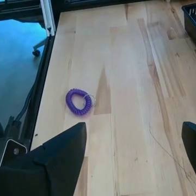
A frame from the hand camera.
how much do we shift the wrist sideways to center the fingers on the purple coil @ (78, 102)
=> left by 89mm
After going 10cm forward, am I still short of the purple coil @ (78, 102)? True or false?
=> true
